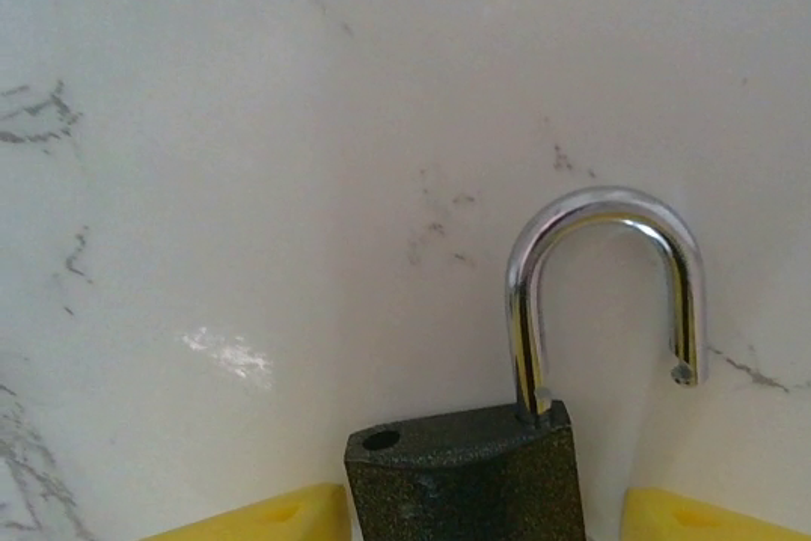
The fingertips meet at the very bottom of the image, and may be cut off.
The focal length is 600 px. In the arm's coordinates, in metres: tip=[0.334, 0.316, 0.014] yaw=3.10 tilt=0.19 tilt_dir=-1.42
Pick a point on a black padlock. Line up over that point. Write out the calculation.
Black padlock: at (468, 508)
Where the gripper would land: (485, 515)
Offset right in the picture ~ -0.002 m
Offset up in the picture ~ 0.008 m
Picture right, in the arm's axes = (cos(yaw), sin(yaw)) = (cos(3.10), sin(3.10)) = (-0.999, 0.042)
Picture up, in the arm's axes = (-sin(yaw), cos(yaw)) = (-0.042, -0.999)
Move = offset right * picture right + offset up * picture up = -0.002 * (-0.999, 0.042) + 0.008 * (-0.042, -0.999) = (0.002, -0.008) m
New position = tip + move = (0.334, 0.316) + (0.002, -0.008) = (0.336, 0.308) m
Distance to move = sqrt(0.002**2 + (-0.008)**2) = 0.008 m
Already lined up (within 0.02 m)? 0.008 < 0.02, so yes
